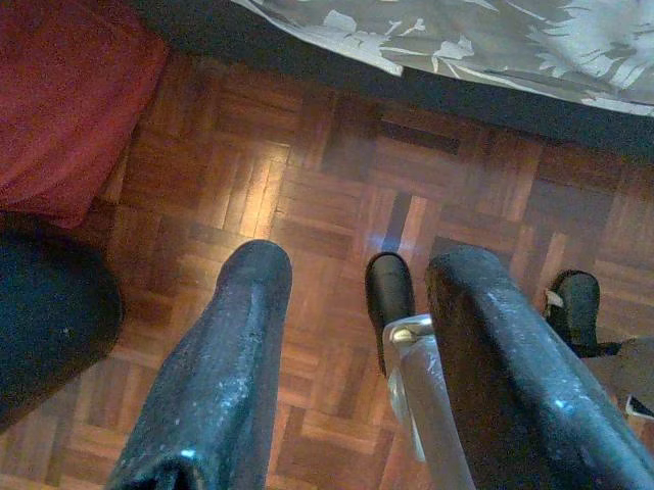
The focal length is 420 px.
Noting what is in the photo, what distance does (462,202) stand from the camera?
0.657m

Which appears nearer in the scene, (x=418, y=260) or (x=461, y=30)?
(x=461, y=30)

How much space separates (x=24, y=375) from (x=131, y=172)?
342 millimetres

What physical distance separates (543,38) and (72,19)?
17.69 inches

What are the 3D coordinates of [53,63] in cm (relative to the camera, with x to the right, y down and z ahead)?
(-29.3, -19.4, 42.2)

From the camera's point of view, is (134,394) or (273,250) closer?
(273,250)

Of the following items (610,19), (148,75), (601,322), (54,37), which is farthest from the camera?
(601,322)

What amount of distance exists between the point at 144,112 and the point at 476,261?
698mm

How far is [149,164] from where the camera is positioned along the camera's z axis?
0.669 m

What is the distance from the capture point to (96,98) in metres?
0.496

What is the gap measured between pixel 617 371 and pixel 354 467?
1.427 ft

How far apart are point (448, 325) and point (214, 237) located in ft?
2.057

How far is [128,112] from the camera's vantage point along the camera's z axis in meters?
0.576

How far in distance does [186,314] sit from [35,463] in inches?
15.61

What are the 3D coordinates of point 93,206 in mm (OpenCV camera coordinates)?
(-401, -70, 679)

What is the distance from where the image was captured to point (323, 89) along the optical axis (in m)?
0.648

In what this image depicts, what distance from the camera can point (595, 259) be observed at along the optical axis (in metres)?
0.653

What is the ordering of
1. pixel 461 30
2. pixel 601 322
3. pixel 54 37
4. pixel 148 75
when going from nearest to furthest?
pixel 461 30 < pixel 54 37 < pixel 148 75 < pixel 601 322

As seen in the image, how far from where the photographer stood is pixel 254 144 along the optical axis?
65.9cm

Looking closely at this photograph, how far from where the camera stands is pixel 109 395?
705mm

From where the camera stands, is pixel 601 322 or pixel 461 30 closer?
pixel 461 30

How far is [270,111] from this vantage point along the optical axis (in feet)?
2.144

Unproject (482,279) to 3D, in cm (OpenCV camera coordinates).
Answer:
(3.0, 0.6, 8.1)
